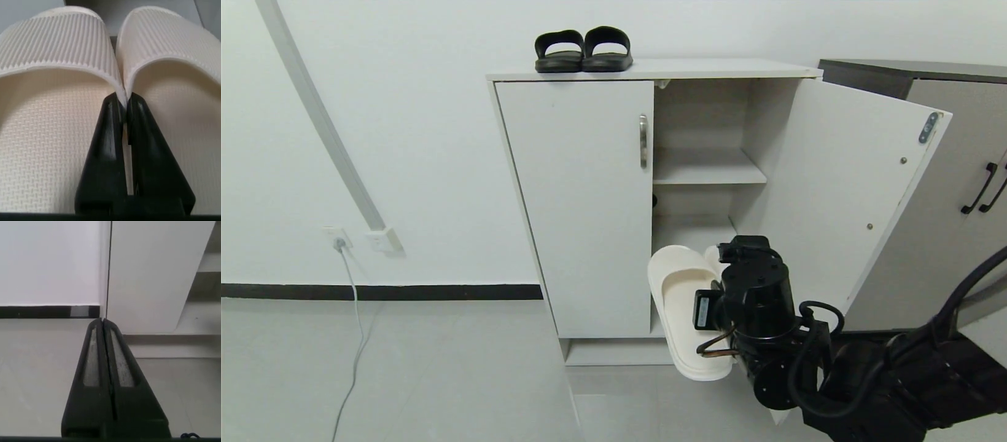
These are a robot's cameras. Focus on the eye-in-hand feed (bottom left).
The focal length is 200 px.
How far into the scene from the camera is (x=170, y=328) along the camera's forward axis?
29.21 inches

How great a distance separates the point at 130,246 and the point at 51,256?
391 mm

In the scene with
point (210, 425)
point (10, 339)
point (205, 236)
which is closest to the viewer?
point (205, 236)

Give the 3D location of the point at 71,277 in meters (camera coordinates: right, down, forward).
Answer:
(-0.172, -0.234, 0.852)

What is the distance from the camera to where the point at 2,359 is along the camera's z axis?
0.774 metres

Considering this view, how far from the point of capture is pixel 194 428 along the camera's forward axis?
66.6cm

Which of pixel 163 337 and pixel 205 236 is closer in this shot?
pixel 205 236

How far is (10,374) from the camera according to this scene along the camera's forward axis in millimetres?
731

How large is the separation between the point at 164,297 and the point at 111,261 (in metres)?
0.209

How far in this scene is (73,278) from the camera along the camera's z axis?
85.5 cm

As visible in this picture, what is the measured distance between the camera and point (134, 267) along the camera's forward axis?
57.0 cm

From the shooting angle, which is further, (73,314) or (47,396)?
(73,314)

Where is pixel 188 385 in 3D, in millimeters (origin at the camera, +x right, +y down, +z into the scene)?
(289, 201, 782)

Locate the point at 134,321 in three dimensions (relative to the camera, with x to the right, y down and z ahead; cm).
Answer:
(8.0, -3.3, 70.6)

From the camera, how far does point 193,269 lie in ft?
1.922

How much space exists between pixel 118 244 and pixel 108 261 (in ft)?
0.168

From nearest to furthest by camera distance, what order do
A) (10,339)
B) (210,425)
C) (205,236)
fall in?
(205,236), (210,425), (10,339)

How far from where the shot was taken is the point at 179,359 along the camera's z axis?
0.868 m

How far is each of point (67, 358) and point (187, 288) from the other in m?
0.508

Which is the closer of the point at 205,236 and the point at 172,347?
the point at 205,236

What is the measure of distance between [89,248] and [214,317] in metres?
0.548

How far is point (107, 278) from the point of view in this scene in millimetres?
584

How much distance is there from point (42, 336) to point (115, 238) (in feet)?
1.817
